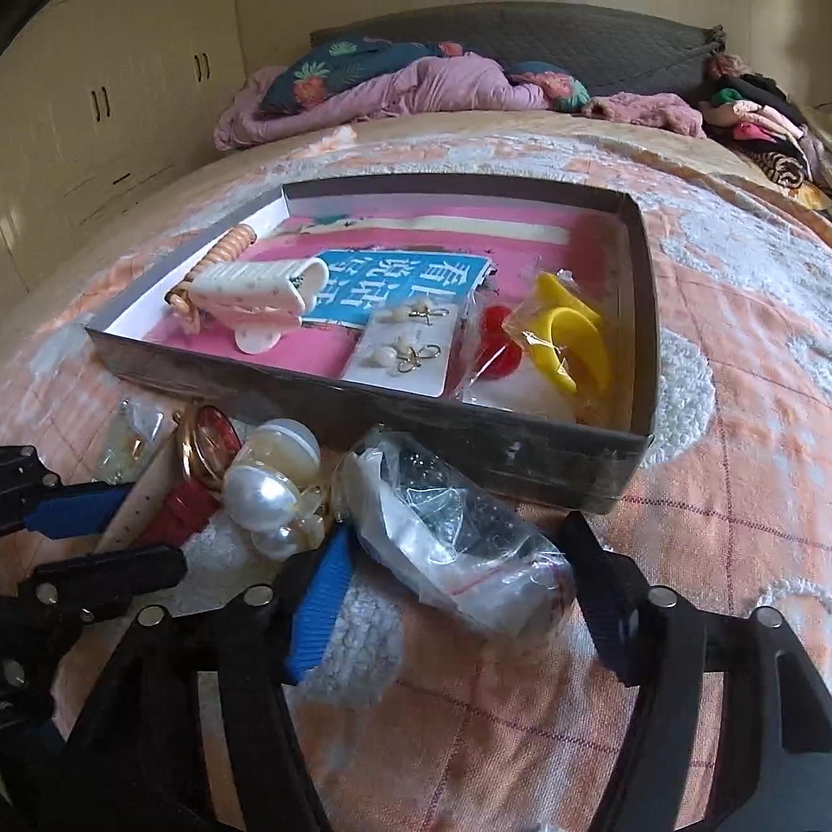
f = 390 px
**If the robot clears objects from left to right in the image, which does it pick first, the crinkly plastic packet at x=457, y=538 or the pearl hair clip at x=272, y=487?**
the pearl hair clip

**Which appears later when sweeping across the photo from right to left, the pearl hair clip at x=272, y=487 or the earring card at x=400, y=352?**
the pearl hair clip

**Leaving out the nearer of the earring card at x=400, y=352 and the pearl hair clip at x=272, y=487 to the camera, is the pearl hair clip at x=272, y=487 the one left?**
no

